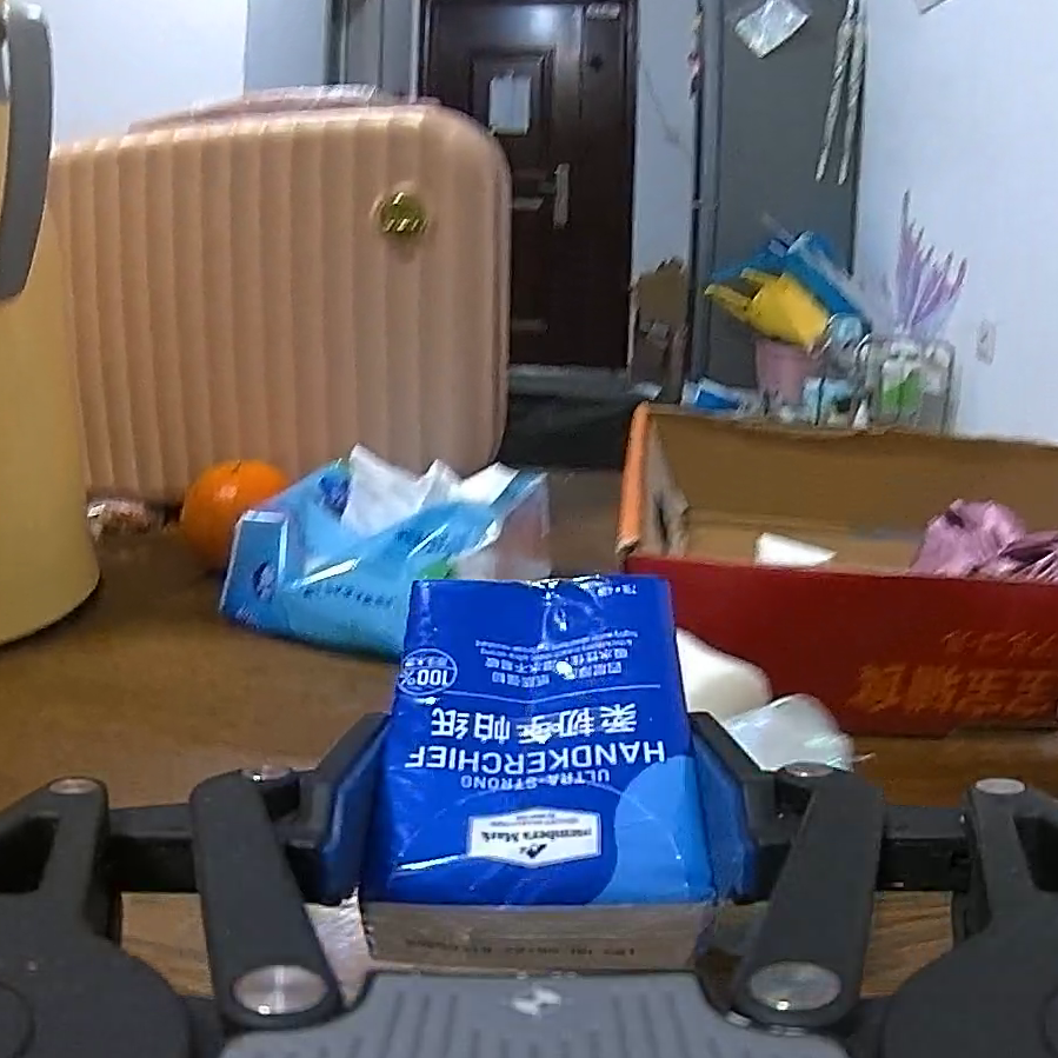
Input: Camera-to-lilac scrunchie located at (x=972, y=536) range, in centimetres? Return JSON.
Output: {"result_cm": 40.5}
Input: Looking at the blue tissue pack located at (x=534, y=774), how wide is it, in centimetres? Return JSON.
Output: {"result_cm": 4.8}
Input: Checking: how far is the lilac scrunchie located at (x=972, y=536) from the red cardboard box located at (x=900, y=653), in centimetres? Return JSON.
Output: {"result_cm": 14.7}
